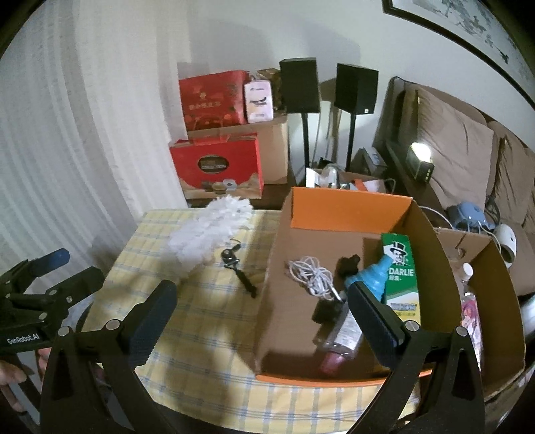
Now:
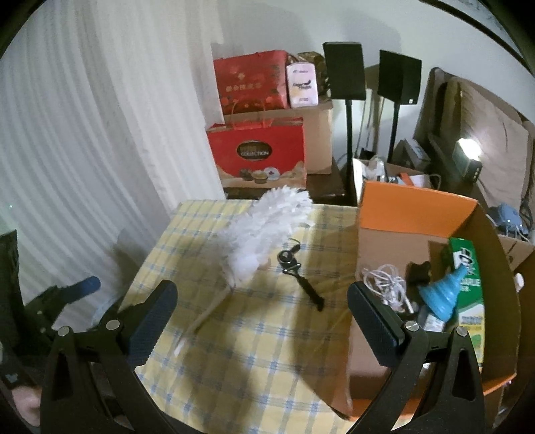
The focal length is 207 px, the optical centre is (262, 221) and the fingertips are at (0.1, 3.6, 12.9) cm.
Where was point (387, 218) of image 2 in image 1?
[318, 219]
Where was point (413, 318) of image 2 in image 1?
[339, 305]
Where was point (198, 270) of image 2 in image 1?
[157, 267]
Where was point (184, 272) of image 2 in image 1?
[146, 269]
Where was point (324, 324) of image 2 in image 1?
[256, 309]
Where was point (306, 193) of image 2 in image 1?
[247, 200]
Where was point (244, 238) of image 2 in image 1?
[190, 238]
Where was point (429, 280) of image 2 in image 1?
[357, 271]
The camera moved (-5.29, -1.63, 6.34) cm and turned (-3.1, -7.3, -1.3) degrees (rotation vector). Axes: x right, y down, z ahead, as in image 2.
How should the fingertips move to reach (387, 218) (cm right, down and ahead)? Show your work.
Match in image 1: (318, 219)
Lens distortion: too large to triangulate
Estimated depth ≈ 29.8 cm
Right of the camera ≈ 20.8 cm
Down from the camera ≈ -0.5 cm
Offset = (right, down, depth) - fingertips = (20.8, -0.5, 29.8) - (0.1, 3.6, 12.9) = (20.7, -4.1, 16.9) cm
Between the fingers? no
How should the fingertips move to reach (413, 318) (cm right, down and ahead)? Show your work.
Match in image 1: (339, 305)
Lens distortion: too large to triangulate
Estimated depth ≈ 18.8 cm
Right of the camera ≈ 19.3 cm
Down from the camera ≈ 12.4 cm
Offset = (right, down, depth) - fingertips = (19.3, 12.4, 18.8) - (0.1, 3.6, 12.9) = (19.2, 8.8, 5.9) cm
Between the fingers? no
